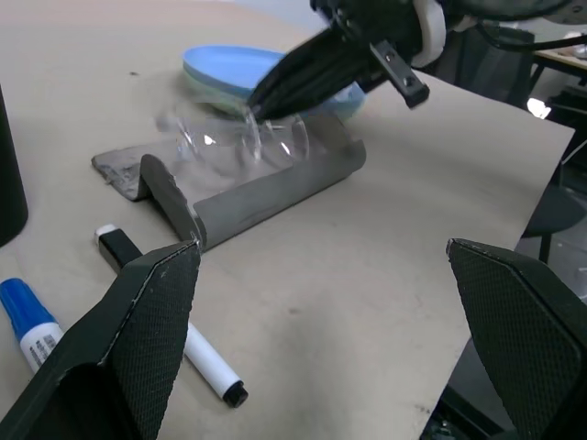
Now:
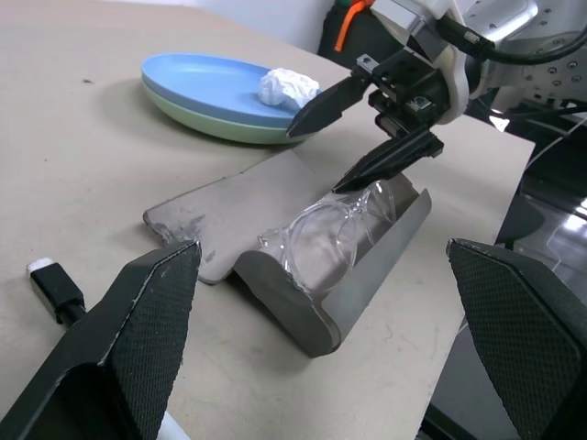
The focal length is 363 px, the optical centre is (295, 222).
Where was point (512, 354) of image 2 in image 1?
on the gripper
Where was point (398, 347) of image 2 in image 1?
[422, 318]
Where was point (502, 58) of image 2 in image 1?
moved
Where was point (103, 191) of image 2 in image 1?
hidden
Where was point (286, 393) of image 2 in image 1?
[317, 351]
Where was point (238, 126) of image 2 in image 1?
hidden
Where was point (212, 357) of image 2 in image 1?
[251, 317]
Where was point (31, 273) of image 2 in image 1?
[98, 237]
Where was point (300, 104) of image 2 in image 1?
hidden
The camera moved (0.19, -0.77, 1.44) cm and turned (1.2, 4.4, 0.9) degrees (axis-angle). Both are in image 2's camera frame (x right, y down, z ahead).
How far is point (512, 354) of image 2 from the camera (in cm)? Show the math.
Same point in image 1: it moves with the camera, so can't triangulate
Depth ≈ 7.2 cm
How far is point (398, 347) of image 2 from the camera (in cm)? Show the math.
Same point in image 1: (422, 318)
Lens distortion: small
With the camera's turn undone = (422, 318) rotated by (-1.2, -4.4, -0.9) degrees = (394, 322)
Disparity in y = 322 - 347 = -25 px
Pixels from centre = 322 - 222 = 100 px
Depth = (focal length · move down - pixels from centre · move ahead) / disparity = (363 · (-0.77) - 100 · 1.44) / (-25) = (-279.51 - 144) / (-25) = -423.51 / (-25) = 16.9 cm
